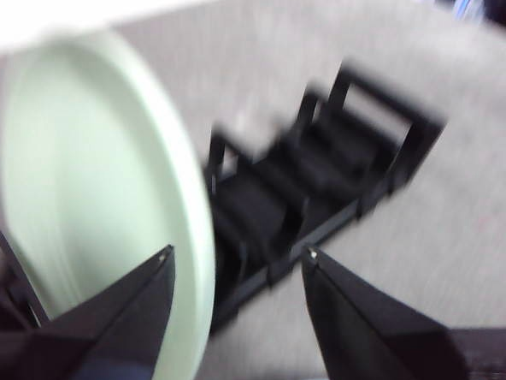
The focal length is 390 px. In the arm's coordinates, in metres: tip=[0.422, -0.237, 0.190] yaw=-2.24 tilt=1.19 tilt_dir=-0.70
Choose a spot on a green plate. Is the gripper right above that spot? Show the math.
Green plate: at (96, 169)
Spot straight below the gripper: below the picture
Offset right in the picture ≈ -0.079 m
Offset up in the picture ≈ 0.088 m
Picture right, in the arm's axes = (cos(yaw), sin(yaw)) = (cos(-2.24), sin(-2.24)) = (-0.620, -0.784)
Picture up, in the arm's axes = (-sin(yaw), cos(yaw)) = (0.784, -0.620)
Move = offset right * picture right + offset up * picture up = -0.079 * (-0.620, -0.784) + 0.088 * (0.784, -0.620) = (0.118, 0.007) m
Goal = tip + move = (0.422, -0.237) + (0.118, 0.007) = (0.540, -0.230) m
Distance to move = sqrt(0.118^2 + 0.007^2) = 0.118 m
Lined up (within 0.02 m)? 0.118 >= 0.02, so no
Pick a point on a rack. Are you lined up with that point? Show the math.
Rack: at (318, 169)
Spot straight below the gripper: below the picture
Offset right in the picture ≈ 0.088 m
Offset up in the picture ≈ 0.205 m
Picture right, in the arm's axes = (cos(yaw), sin(yaw)) = (cos(-2.24), sin(-2.24)) = (-0.620, -0.784)
Picture up, in the arm's axes = (-sin(yaw), cos(yaw)) = (0.784, -0.620)
Move = offset right * picture right + offset up * picture up = 0.088 * (-0.620, -0.784) + 0.205 * (0.784, -0.620) = (0.106, -0.196) m
Goal = tip + move = (0.422, -0.237) + (0.106, -0.196) = (0.528, -0.433) m
Distance to move = sqrt(0.106^2 + (-0.196)^2) = 0.223 m
Lined up (within 0.02 m)? 0.223 >= 0.02, so no
